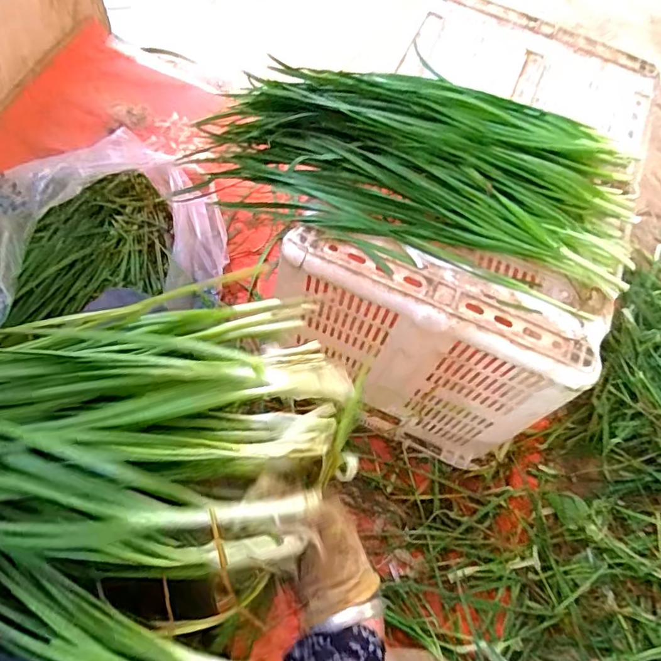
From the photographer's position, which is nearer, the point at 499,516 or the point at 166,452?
the point at 166,452

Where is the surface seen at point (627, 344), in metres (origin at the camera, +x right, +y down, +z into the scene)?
(0.535, 0.024, 0.881)

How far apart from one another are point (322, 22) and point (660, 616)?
1.553m

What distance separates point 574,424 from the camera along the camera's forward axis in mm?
839

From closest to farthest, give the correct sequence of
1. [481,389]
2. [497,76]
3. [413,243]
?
[413,243]
[481,389]
[497,76]

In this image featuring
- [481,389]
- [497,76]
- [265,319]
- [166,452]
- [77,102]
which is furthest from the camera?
[77,102]

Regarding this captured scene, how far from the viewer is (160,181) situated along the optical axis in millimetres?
840

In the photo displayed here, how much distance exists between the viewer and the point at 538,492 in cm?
78.8

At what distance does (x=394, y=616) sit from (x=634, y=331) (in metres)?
0.640

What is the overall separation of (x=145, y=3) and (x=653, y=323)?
4.165 feet

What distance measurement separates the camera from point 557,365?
0.527 metres

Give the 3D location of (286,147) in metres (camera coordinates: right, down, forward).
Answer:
(-0.054, -0.227, 0.607)

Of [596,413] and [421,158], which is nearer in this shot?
[421,158]

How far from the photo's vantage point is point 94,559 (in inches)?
12.71

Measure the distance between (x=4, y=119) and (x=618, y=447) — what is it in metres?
1.195

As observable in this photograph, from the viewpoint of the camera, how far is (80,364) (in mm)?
323

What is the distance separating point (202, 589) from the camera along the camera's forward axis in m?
0.456

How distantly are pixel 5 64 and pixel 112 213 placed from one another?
0.306m

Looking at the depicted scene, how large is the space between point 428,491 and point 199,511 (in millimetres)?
552

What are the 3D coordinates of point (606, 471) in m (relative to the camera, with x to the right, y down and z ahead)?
(0.464, 0.237, 0.822)

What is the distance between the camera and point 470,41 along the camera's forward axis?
71.1 centimetres

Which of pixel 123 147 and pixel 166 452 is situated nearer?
pixel 166 452

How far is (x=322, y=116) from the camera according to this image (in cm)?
58.1
